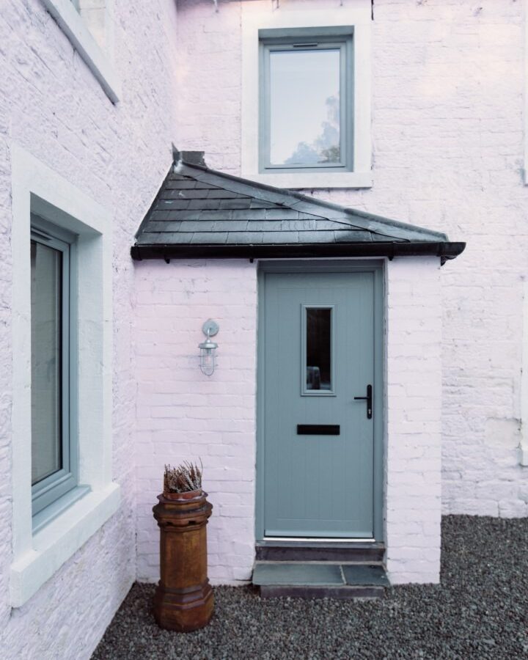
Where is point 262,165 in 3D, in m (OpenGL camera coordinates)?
(-0.02, 1.78, -5.34)

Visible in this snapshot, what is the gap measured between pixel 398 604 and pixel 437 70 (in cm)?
499

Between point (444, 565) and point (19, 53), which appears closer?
point (19, 53)

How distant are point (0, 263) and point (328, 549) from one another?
3194mm

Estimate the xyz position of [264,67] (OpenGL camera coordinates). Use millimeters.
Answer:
(4, 2843, -5344)

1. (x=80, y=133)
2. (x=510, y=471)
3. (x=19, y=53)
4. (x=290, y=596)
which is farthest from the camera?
(x=510, y=471)

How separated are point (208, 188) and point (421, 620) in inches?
148

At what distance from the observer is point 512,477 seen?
514cm

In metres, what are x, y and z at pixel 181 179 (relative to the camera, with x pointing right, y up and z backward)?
(-0.78, 1.42, -4.66)

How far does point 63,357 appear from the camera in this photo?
10.3ft

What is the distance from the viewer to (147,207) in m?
4.16

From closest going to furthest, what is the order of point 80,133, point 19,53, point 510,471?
point 19,53, point 80,133, point 510,471

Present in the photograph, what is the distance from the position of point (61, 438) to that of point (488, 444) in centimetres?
418

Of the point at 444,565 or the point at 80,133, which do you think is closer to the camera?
the point at 80,133

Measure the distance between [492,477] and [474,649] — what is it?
7.77 feet

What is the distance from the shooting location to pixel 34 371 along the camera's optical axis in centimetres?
279

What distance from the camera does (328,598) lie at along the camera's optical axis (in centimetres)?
362

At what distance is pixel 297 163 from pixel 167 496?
3672 mm

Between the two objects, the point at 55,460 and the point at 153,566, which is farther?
the point at 153,566

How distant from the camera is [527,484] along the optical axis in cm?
513

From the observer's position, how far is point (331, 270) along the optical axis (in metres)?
4.07

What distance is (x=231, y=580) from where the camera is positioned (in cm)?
383

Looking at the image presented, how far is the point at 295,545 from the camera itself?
3.98 metres
